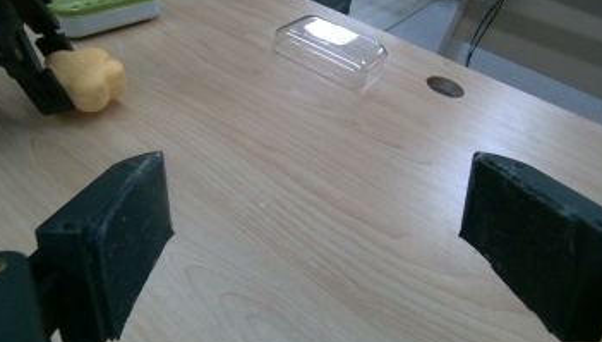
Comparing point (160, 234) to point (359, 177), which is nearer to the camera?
point (160, 234)

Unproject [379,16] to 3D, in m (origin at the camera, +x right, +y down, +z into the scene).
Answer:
(0.526, -1.030, 2.456)

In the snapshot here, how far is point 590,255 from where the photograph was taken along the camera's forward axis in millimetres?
68

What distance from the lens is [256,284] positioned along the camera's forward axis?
0.237m

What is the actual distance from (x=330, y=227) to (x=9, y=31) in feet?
0.829

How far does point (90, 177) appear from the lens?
0.273 m

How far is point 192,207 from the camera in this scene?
271 millimetres

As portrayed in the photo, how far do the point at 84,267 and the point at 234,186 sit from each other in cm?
23.0

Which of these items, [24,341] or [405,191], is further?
[405,191]

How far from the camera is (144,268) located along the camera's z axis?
0.081 metres

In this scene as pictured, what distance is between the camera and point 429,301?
0.250 metres

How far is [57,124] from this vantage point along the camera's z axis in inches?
12.14

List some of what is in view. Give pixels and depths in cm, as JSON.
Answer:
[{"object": "soap", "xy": [91, 78], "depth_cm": 29.1}]

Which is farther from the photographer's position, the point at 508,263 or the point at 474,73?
the point at 474,73

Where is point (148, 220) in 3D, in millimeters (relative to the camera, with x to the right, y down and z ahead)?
(-34, 11, 83)

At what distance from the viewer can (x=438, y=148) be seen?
375mm

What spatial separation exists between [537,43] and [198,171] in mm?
1500

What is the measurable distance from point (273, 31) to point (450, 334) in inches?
16.39
